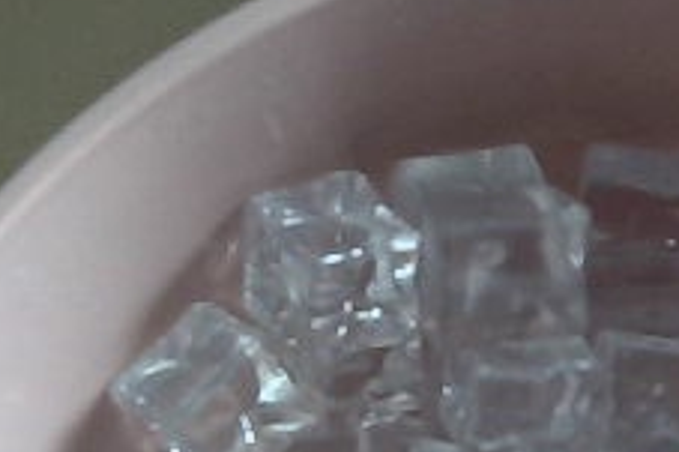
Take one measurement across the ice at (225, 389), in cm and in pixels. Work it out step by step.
True span: about 2.0 cm
Opposite edges: (168, 448), (267, 348)
Apparent span = sqrt((267 - 168)^2 + (448 - 348)^2) = 141 px
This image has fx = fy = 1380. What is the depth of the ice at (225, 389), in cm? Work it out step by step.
Depth = focal length * true span / apparent span = 1380 * 2.0 / 141 = 19.6 cm
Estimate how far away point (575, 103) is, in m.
0.19
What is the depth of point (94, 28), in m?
0.25
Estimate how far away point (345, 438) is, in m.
0.19
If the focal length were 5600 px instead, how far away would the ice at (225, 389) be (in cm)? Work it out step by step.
Depth = focal length * true span / apparent span = 5600 * 2.0 / 141 = 79.4 cm
